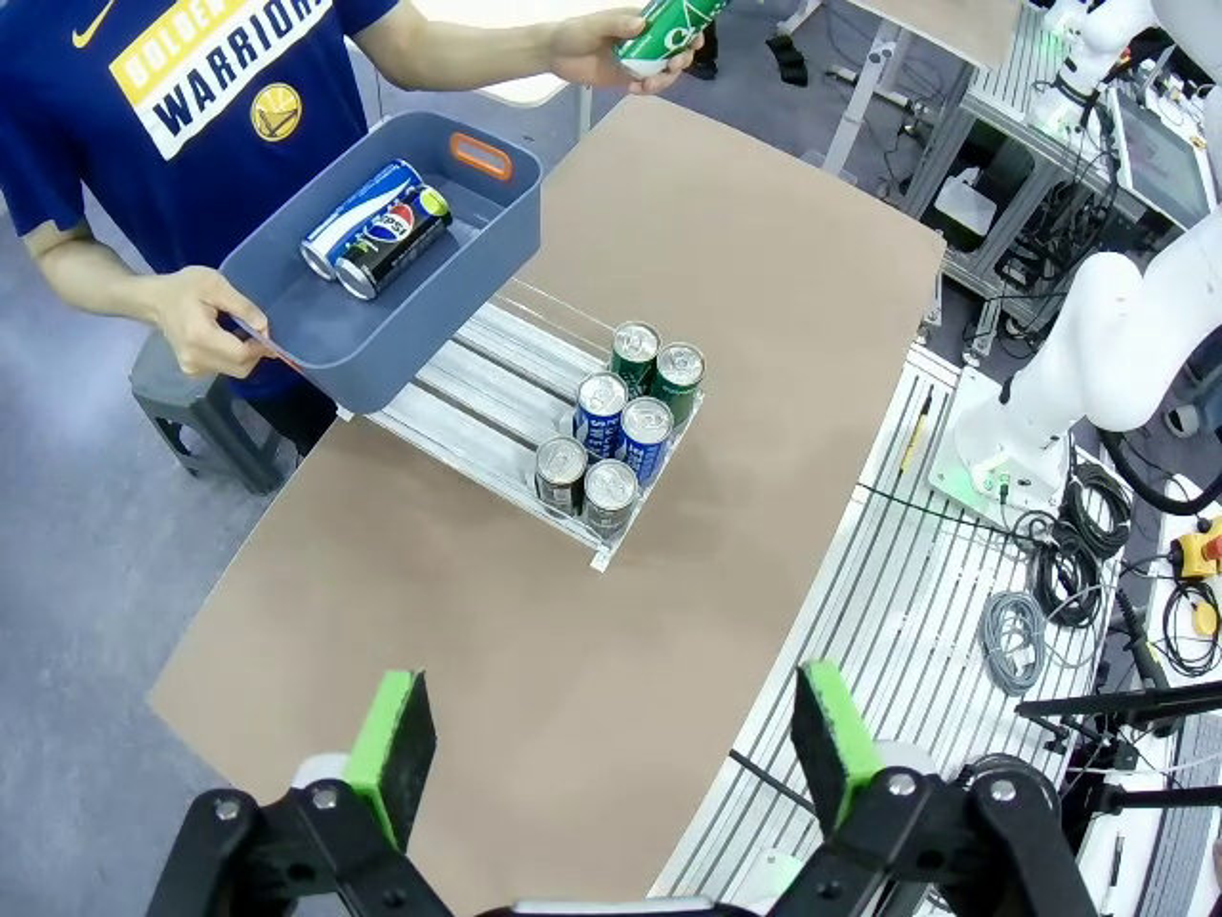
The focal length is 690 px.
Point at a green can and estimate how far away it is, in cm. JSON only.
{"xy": [680, 362], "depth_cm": 70.2}
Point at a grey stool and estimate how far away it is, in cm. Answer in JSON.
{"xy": [176, 400], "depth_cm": 129.9}
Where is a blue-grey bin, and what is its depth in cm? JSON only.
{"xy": [363, 348], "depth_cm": 50.7}
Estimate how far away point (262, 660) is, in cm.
68.6
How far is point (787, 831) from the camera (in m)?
0.77
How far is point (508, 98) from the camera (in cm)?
106.8
